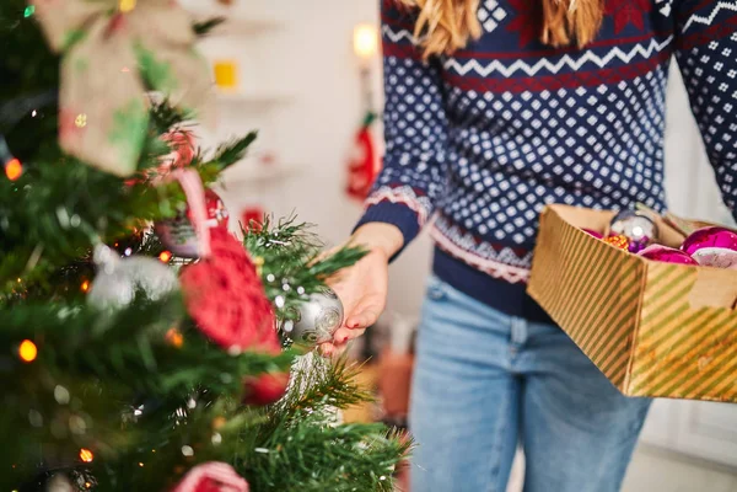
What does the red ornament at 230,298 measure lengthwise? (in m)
Somewhere around 0.089 m.
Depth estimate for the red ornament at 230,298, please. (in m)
Somewhere near 0.662 m.
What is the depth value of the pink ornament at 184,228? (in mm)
That's 772 mm.
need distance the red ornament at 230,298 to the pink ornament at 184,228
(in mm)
Just about 132 mm.
